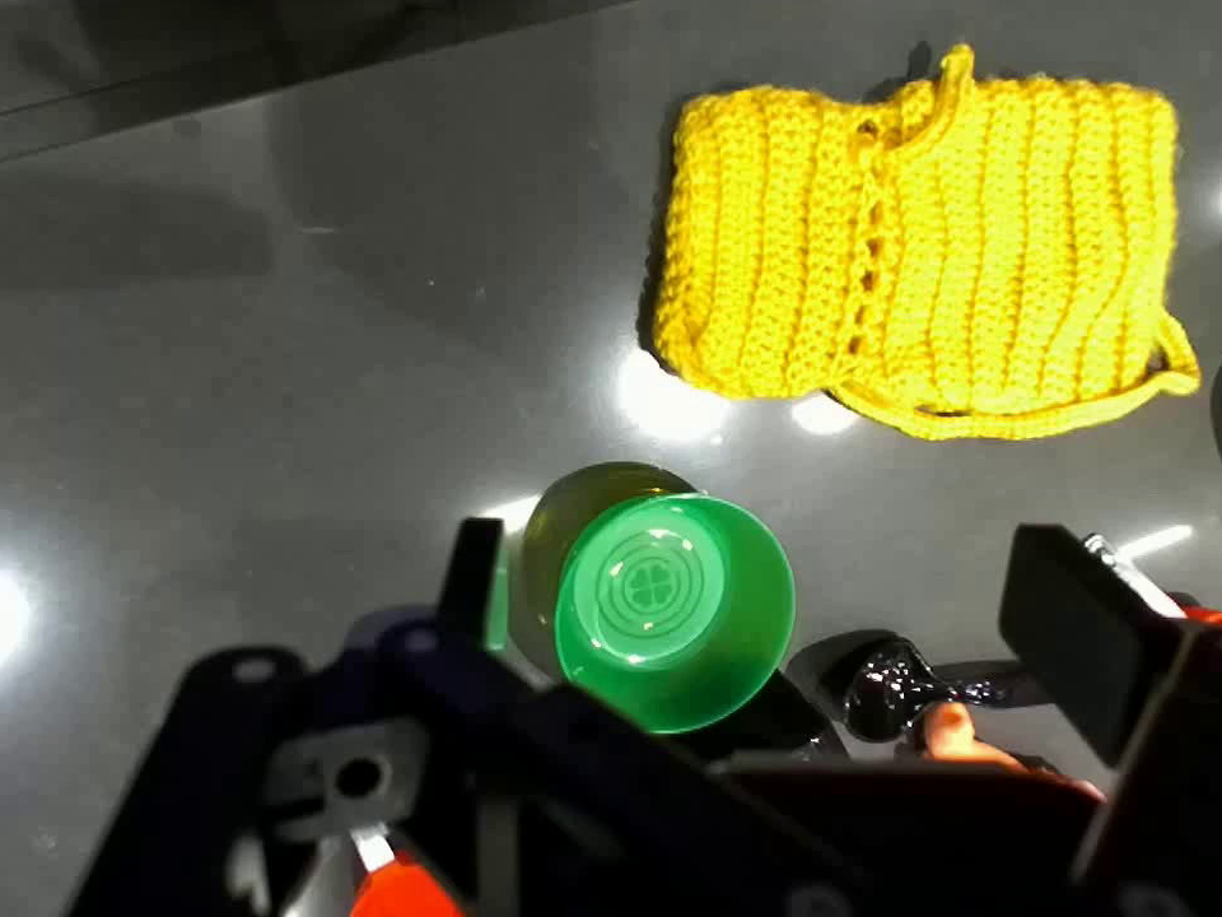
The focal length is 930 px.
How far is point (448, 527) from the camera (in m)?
0.456
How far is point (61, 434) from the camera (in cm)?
40.6
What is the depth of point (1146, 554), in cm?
56.4
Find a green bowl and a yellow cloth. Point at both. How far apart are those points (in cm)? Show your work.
Green bowl: pixel (675, 609), depth ≈ 48.7 cm
Yellow cloth: pixel (919, 237), depth ≈ 45.0 cm
Offset in the image plane ≈ 21.8 cm
Depth offset = 48.7 − 45.0 = 3.7 cm
Straight-line distance = √(offset in the image plane² + depth offset²) = √(21.8² + 3.7²) = 22.1 cm
